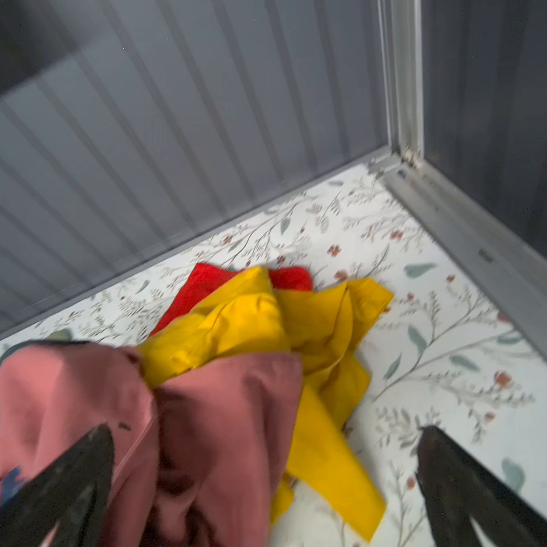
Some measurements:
Relative to the mustard-yellow garment seen at (x=317, y=332), is the gripper on the right or the left in this photo?
[A] left [B] right
Answer: A
If the salmon-pink shirt seen at (x=223, y=411) moves right, does it get farther from the gripper?
[A] No [B] Yes
Answer: A
depth check: moving the salmon-pink shirt seen at (x=223, y=411) to the mustard-yellow garment seen at (x=317, y=332), does it go closer to the camera or farther from it?
[A] farther [B] closer
Answer: A
